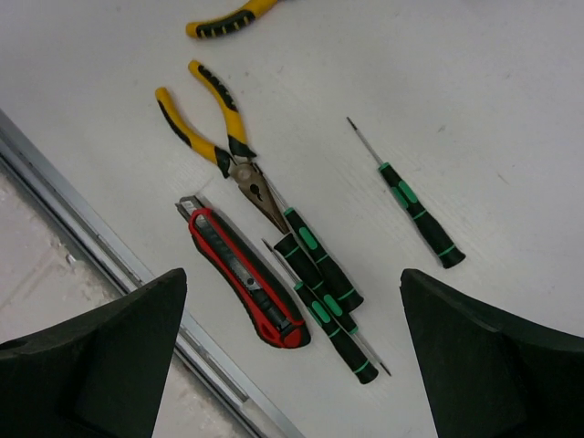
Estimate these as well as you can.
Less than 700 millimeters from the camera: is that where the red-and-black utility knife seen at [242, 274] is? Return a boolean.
True
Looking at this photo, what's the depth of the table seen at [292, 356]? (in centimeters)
~30.9 centimeters.
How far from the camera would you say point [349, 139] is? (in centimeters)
~29.8 centimeters.
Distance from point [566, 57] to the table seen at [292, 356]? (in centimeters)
~32.6 centimeters.
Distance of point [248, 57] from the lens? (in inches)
~12.0 inches.
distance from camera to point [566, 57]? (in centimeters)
~27.7 centimeters.
